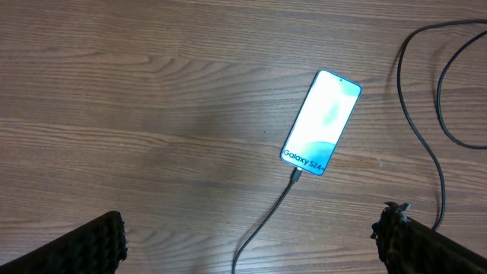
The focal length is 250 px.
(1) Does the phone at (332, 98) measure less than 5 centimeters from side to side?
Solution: No.
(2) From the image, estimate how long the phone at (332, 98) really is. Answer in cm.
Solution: 15.7 centimeters.
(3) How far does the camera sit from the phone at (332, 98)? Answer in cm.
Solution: 38.9 centimeters.
